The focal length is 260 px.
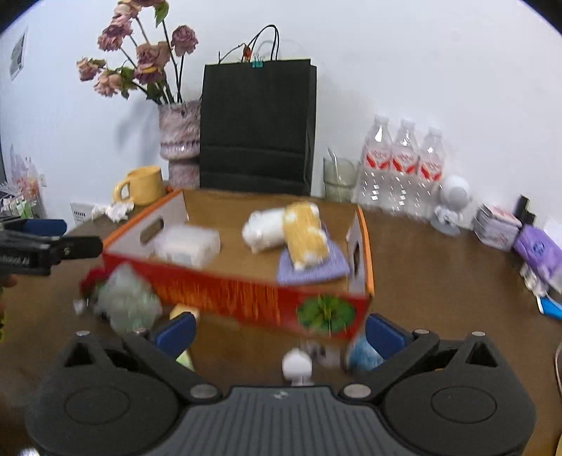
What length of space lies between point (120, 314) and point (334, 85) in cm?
59.5

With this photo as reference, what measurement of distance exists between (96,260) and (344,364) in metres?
0.418

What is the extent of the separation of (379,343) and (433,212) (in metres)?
0.552

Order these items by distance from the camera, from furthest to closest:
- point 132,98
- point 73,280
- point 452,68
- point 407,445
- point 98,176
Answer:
point 98,176 → point 132,98 → point 452,68 → point 73,280 → point 407,445

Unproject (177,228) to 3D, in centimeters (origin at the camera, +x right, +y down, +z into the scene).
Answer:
(-15.9, -3.9, 37.8)

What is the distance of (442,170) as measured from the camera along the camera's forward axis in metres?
0.474

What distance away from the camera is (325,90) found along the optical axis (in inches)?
20.11

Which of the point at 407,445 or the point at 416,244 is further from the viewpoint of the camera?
the point at 416,244

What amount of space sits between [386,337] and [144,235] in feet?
1.223

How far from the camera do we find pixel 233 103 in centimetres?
48.5

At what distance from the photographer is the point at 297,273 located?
34.6 cm

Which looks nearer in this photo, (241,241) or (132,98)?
(241,241)

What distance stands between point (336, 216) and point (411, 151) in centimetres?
25.2

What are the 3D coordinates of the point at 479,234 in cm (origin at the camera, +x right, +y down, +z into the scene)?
(48.4, -4.7, 50.3)

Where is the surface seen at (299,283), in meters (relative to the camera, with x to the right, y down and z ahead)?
(0.024, 0.038, 0.330)

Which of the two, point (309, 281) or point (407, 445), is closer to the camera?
point (407, 445)

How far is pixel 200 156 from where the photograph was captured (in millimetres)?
563

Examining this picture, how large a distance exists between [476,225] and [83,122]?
1.424 m

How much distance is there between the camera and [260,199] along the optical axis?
43.9 cm

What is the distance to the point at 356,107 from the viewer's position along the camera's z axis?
51.1 cm

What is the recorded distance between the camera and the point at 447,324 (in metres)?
0.285

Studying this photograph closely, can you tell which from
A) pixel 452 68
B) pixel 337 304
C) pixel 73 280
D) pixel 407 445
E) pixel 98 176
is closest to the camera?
pixel 407 445

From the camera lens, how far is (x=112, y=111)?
69.8 cm
